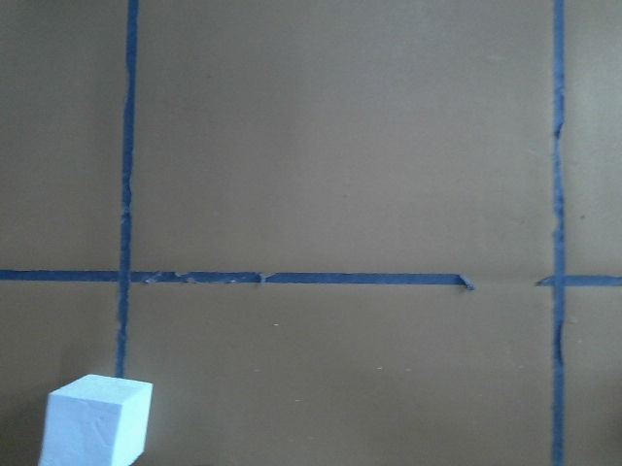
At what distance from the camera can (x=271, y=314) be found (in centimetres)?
40.2

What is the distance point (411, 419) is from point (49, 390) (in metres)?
0.325

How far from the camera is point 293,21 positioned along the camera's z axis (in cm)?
41.6

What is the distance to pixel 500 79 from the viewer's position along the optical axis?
411 millimetres

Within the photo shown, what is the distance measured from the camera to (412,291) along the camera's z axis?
40.2cm

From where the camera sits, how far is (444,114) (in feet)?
1.344

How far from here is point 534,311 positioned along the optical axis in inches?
15.73

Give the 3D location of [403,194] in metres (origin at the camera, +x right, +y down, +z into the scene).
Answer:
(0.084, -0.033, 0.407)

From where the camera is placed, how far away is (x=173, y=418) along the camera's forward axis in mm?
399

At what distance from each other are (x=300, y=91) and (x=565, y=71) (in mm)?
244

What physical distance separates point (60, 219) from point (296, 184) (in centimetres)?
21.8

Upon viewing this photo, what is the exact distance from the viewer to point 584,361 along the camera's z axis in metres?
0.396

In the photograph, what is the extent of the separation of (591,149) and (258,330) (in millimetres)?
344

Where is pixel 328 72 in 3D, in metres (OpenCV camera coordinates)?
(0.016, -0.147, 0.413)

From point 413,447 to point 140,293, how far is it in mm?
279

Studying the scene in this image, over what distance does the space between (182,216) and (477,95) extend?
0.291 metres

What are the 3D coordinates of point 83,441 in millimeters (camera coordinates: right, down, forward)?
(-173, 160, 339)

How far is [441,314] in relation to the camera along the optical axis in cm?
40.1
